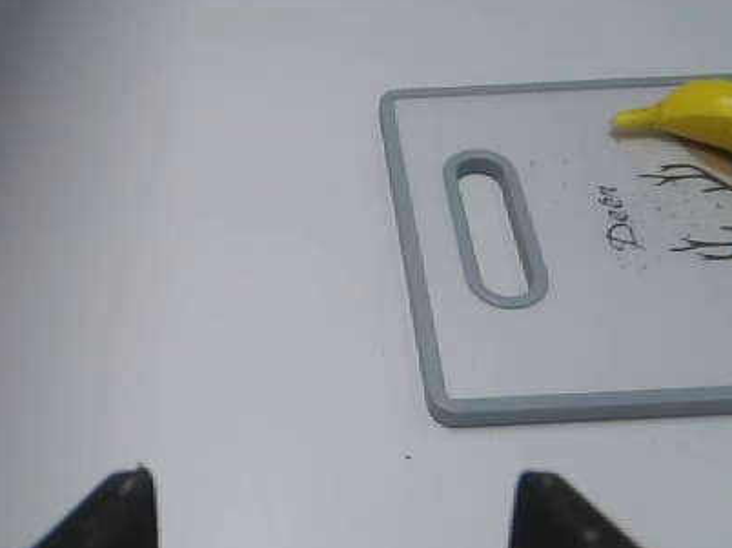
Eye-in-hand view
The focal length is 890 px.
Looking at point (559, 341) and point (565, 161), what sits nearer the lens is point (559, 341).
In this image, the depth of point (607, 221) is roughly 46.3 centimetres.
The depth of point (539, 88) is 53.3 centimetres.
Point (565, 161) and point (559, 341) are 12.3 centimetres apart.
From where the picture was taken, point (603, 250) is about 44.9 centimetres away.
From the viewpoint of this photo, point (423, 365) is 40.1 centimetres away.
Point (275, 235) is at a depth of 45.6 centimetres.
